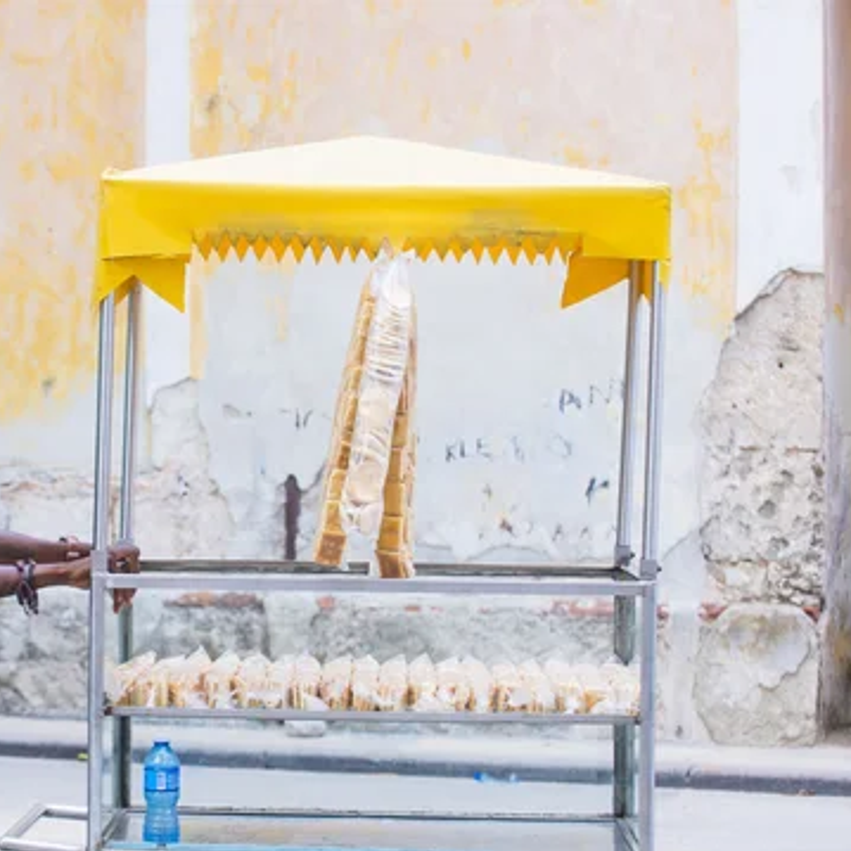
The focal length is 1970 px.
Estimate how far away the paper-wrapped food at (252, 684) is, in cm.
472.7
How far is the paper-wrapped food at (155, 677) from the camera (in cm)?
465.2
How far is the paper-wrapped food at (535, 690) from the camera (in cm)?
462.1
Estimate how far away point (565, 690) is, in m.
4.594
